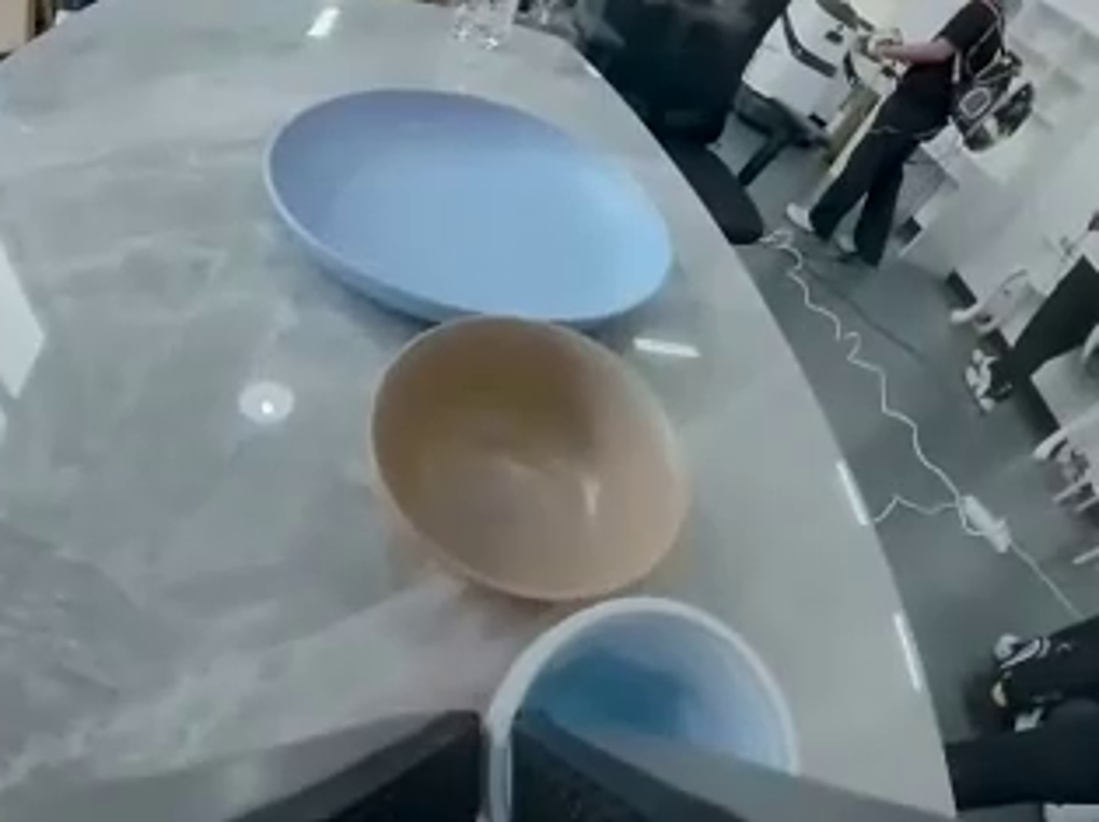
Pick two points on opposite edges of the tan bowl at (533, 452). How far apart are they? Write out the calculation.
Real size ≈ 11.3 cm
Opposite edges: (530, 323), (530, 599)
Size in the image = 599 − 323 = 276 px
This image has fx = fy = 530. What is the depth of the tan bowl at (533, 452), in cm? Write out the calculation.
Distance from the camera = focal length × real size / size in the image = 530 × 11.3 / 276 = 21.7 cm
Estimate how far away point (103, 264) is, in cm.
23.8
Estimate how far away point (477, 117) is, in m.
0.350
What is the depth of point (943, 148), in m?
2.443
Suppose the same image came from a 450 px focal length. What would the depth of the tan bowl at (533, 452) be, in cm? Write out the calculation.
Distance from the camera = focal length × real size / size in the image = 450 × 11.3 / 276 = 18.4 cm
